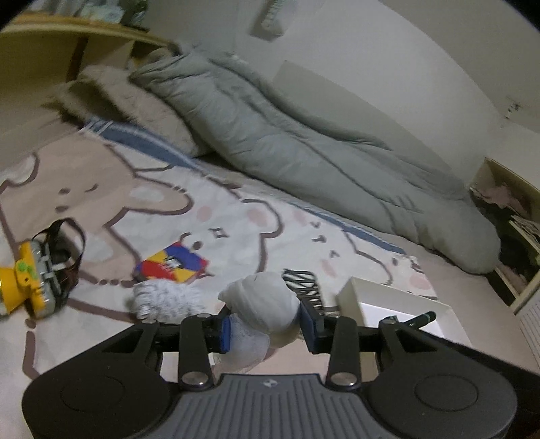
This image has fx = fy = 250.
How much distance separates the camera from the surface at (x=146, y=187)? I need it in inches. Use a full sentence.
In camera coordinates, the surface at (x=146, y=187) has a depth of 16.6 in.

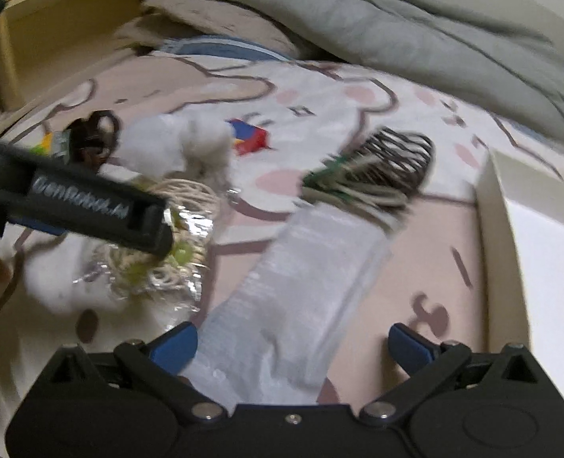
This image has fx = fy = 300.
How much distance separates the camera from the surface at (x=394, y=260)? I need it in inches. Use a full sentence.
In camera coordinates, the surface at (x=394, y=260) has a depth of 7.4 in.

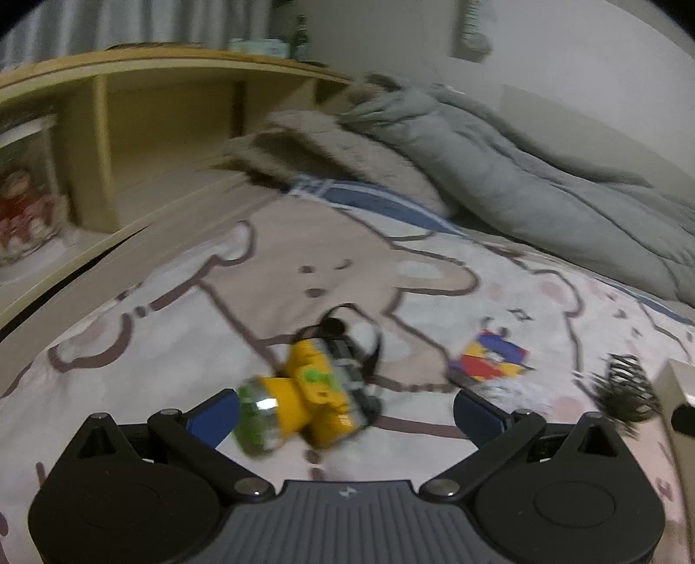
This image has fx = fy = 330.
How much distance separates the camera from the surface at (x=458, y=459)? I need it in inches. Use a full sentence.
In camera coordinates, the surface at (x=458, y=459) has a depth of 8.4 in.

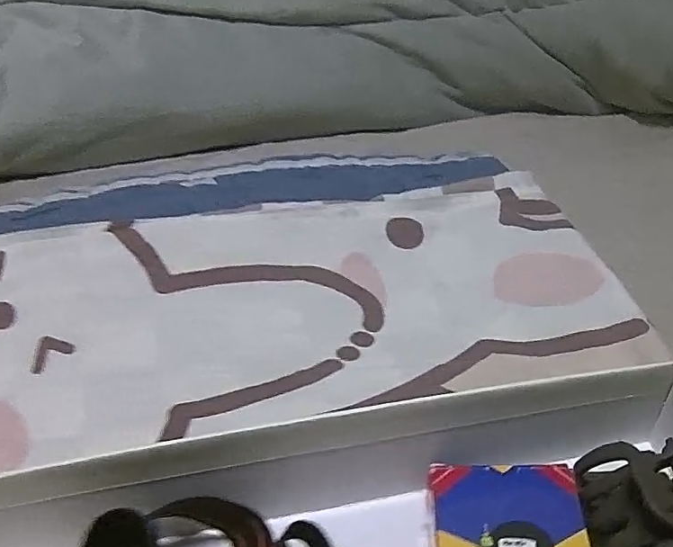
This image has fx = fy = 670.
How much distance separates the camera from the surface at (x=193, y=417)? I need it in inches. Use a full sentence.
In camera coordinates, the surface at (x=193, y=417) has a depth of 11.9 in.

